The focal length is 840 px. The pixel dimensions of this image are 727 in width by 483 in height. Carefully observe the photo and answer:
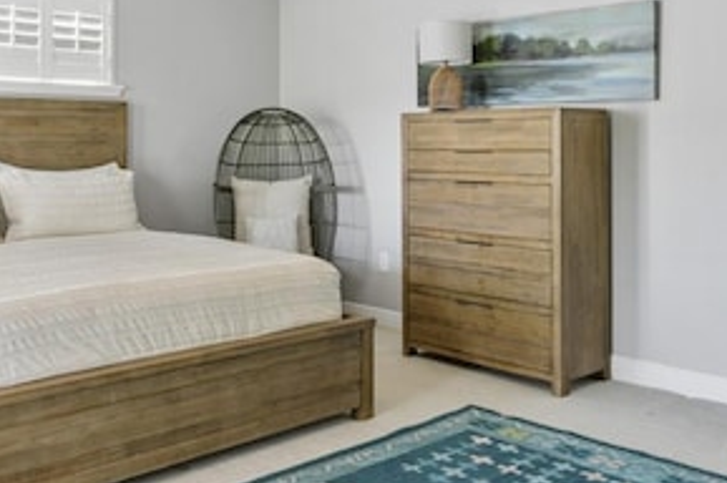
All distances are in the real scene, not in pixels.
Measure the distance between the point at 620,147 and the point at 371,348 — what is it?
1727 mm

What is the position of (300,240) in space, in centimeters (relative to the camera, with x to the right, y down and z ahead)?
(-42, -2, 544)

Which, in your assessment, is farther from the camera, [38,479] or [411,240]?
[411,240]

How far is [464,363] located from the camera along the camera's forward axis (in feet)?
15.8

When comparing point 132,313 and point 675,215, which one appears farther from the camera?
point 675,215

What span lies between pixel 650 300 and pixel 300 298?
191cm

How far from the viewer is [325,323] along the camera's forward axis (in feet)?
12.0

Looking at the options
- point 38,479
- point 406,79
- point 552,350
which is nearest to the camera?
point 38,479

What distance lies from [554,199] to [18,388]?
2.60 metres

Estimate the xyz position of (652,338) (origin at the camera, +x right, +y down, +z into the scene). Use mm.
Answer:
(1420, 459, 4470)

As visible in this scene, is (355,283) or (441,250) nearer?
(441,250)

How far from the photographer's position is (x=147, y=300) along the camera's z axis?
3054 millimetres

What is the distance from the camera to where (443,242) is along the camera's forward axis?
186 inches

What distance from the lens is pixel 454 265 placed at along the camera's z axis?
4.70m

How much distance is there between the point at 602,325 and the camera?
454cm

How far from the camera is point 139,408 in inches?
119

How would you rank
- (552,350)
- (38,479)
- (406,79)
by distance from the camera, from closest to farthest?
(38,479) → (552,350) → (406,79)

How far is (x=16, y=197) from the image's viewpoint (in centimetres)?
435

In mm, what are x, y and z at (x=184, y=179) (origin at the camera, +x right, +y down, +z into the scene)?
(-1238, -428, 5713)

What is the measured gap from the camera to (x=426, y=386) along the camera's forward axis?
440 centimetres

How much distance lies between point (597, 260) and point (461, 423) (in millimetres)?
1213

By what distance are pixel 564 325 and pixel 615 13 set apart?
5.22 feet

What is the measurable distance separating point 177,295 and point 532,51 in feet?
8.41
